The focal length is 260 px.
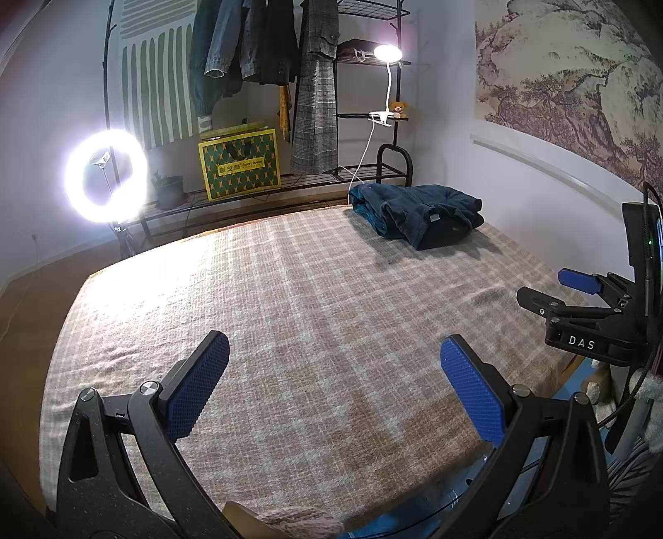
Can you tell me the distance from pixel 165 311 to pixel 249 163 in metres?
0.790

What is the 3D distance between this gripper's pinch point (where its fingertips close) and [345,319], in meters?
0.261

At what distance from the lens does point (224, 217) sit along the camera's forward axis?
133.9 cm

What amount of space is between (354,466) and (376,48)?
1.160 meters

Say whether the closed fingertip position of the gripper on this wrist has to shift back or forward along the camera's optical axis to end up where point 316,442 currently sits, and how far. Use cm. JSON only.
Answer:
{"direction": "forward", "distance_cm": 10.2}

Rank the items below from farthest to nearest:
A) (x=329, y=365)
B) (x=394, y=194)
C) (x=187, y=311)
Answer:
(x=394, y=194)
(x=187, y=311)
(x=329, y=365)

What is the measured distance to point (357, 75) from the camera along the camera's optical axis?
122.4 centimetres

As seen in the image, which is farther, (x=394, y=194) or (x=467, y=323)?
(x=394, y=194)

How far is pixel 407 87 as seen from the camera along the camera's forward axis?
1421 millimetres

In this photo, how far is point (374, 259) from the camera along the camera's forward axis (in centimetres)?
51.1

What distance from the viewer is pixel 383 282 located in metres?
0.454

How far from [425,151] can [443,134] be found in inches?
9.55

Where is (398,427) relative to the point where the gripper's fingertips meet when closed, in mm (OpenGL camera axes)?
(78, -157, -112)

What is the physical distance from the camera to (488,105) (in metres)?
0.914

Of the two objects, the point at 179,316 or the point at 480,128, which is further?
the point at 480,128

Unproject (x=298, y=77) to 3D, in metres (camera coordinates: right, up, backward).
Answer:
(-0.126, 0.692, -0.767)

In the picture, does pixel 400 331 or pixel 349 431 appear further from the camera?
pixel 400 331

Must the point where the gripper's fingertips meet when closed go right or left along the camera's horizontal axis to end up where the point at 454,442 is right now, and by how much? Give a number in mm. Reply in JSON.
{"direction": "right", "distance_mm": 143}

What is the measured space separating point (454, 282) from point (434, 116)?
1.412m

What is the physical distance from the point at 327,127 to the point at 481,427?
1.077 metres

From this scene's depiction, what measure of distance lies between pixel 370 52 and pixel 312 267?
1010mm

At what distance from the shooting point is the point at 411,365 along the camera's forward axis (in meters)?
0.312

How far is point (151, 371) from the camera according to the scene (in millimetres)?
286

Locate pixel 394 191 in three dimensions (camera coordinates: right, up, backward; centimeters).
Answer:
(16.6, 18.6, -64.2)

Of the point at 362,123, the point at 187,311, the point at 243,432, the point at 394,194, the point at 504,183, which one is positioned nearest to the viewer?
the point at 243,432

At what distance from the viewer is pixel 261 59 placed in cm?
65.5

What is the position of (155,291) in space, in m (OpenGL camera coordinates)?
(-0.361, -0.060, -0.429)
